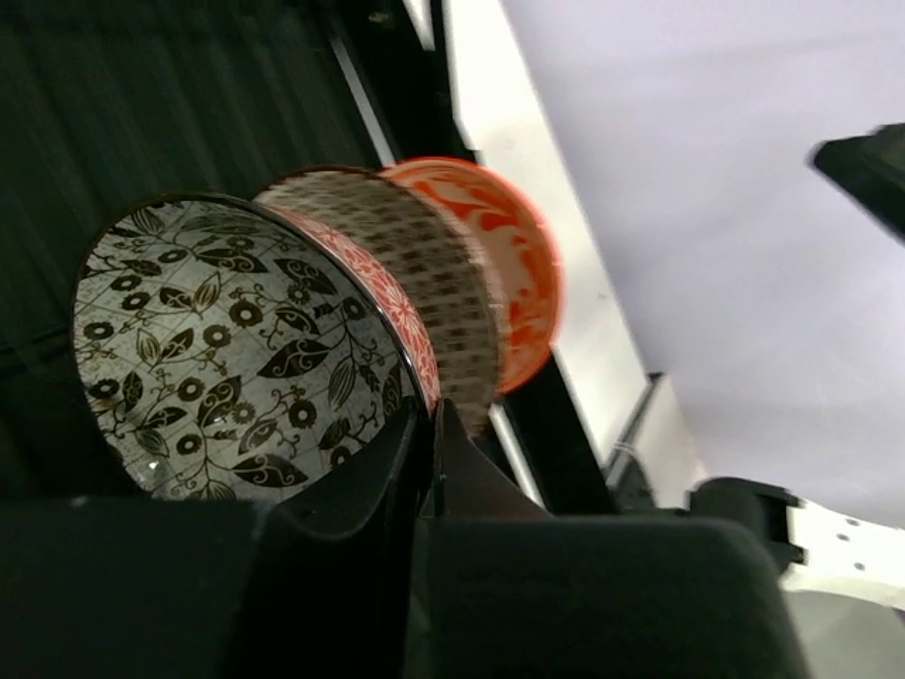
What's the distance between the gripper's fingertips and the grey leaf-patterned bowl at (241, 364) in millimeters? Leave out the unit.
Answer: 70
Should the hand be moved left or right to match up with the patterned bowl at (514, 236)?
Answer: right
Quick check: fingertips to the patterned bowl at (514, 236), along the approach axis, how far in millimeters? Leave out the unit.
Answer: 116
